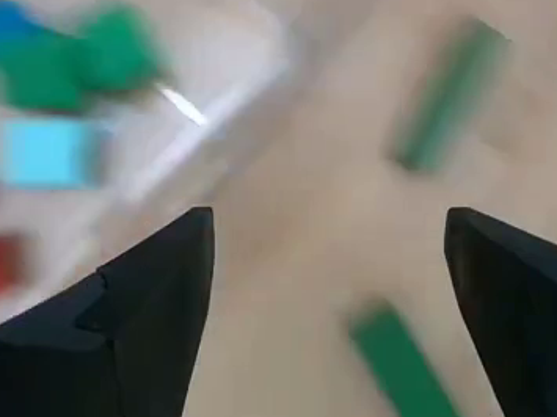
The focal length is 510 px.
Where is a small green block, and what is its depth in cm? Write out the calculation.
Position in the image: (121, 58)
Edge pixels: (113, 3), (125, 92)
Size in the image = sqrt((125 - 113)**2 + (92 - 3)**2) = 90 px
Real size ~ 4.1 cm
Distance = focal length * real size / size in the image = 510 * 4.1 / 90 = 23.2 cm
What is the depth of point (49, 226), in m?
0.241
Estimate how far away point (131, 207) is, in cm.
24.3
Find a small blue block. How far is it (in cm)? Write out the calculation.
Position in the image: (50, 148)
Edge pixels: (49, 118), (49, 188)
Size in the image = 188 - 118 = 70 px
Real size ~ 3.1 cm
Distance = focal length * real size / size in the image = 510 * 3.1 / 70 = 22.6 cm
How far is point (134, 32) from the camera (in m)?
0.234
